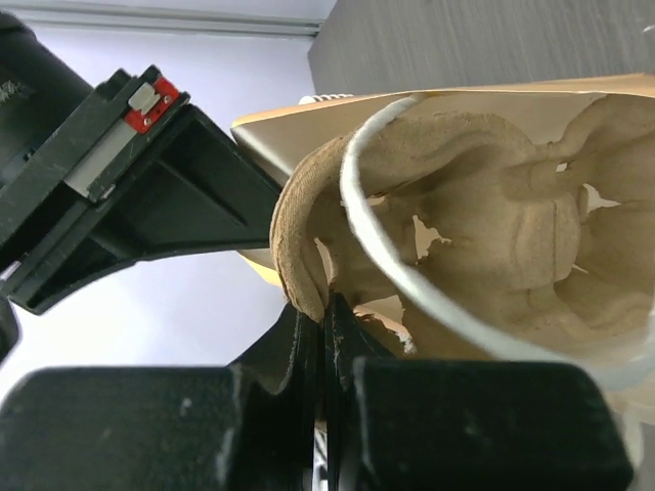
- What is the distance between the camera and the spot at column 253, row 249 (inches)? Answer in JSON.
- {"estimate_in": 7.3}
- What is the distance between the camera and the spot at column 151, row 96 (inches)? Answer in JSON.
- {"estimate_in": 5.1}
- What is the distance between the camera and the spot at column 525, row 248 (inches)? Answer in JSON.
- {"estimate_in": 6.0}
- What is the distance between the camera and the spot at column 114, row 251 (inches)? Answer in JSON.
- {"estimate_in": 6.0}
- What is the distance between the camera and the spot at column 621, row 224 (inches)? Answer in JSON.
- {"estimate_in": 6.6}
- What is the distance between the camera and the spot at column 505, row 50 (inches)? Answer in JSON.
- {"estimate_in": 16.8}
